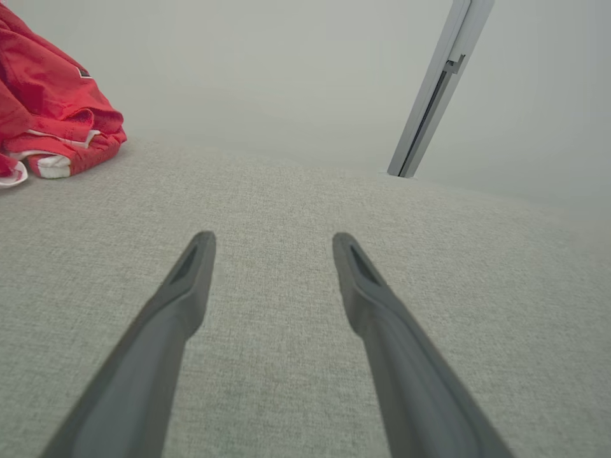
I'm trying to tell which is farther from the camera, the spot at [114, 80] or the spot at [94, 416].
The spot at [114, 80].
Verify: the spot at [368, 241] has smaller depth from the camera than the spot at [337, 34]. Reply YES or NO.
YES.
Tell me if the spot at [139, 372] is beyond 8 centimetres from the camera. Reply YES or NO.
NO.
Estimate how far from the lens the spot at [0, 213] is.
21.6 centimetres.
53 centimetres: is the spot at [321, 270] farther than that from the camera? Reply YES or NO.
NO.
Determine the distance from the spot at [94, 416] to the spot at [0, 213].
26.0 centimetres.
